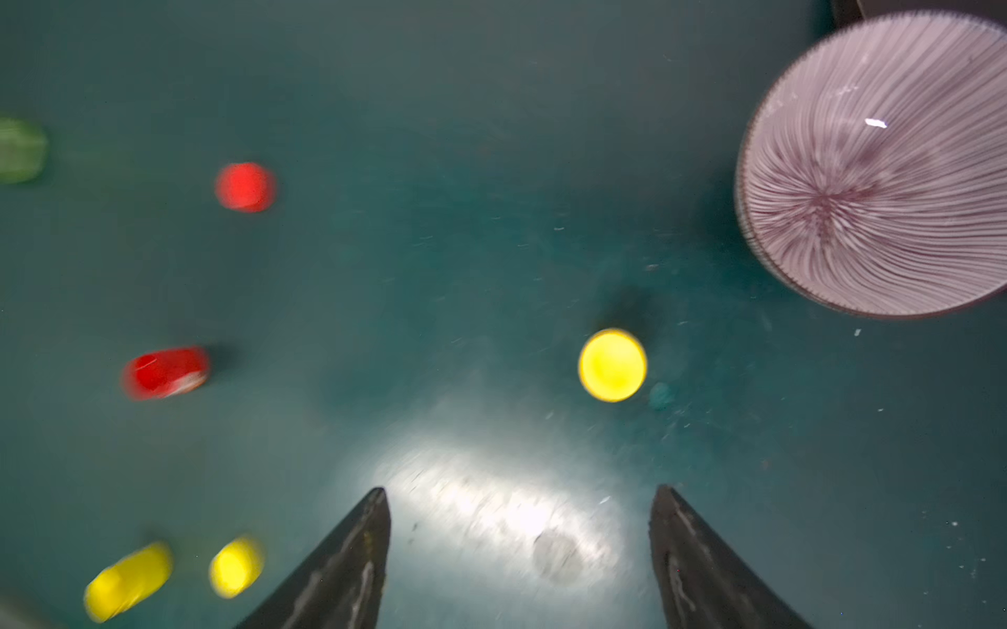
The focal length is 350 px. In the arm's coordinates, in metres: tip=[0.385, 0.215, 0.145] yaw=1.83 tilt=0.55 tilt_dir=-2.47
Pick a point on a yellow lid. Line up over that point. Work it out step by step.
Yellow lid: at (613, 359)
Going straight down, the gripper lands at: (564, 400)
Error right in the image ≈ 0.029 m
Error up in the image ≈ 0.030 m
Image right, in the arm's axes = (cos(yaw), sin(yaw)) = (cos(1.83), sin(1.83)) = (-0.256, 0.967)
Image up, in the arm's axes = (-sin(yaw), cos(yaw)) = (-0.967, -0.256)
Move = error right × image right + error up × image up = 0.029 × (-0.256, 0.967) + 0.030 × (-0.967, -0.256) = (-0.036, 0.020) m
New position = tip + move = (0.385, 0.215) + (-0.036, 0.020) = (0.349, 0.235) m
Distance to move = √((-0.036)² + 0.020²) = 0.041 m
Lined up already (within 0.02 m)? 0.041 ≥ 0.02, so no
